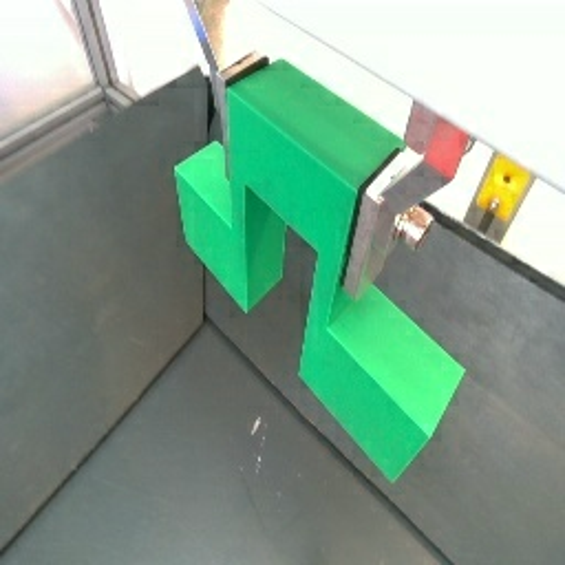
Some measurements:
> the point at x=343, y=40 further than 10cm from cam
No.
> Which of the point at x=224, y=43 and the point at x=102, y=250 is the camera farther from?
The point at x=102, y=250.
> I need to know if the point at x=193, y=422 is closer than 23cm to the camera.
No.
> Does the point at x=510, y=378 appear closer to the camera than the point at x=296, y=38 in this picture?
Yes.
